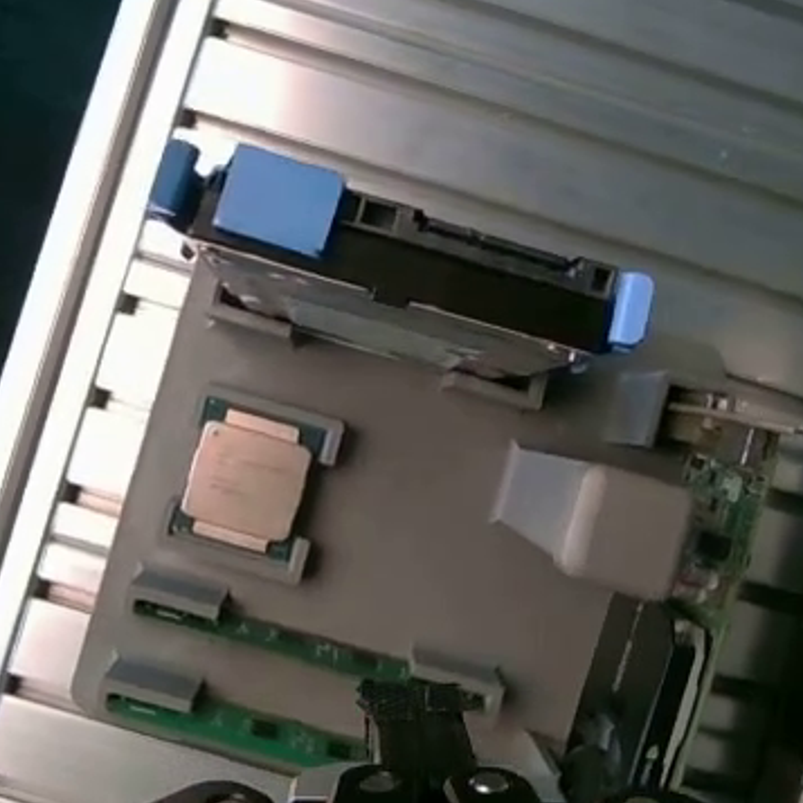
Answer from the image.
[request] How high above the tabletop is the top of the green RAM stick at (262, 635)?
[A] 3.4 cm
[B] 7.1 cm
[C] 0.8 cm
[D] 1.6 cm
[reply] A
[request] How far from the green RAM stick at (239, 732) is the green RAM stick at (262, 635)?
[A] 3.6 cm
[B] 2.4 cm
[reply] A
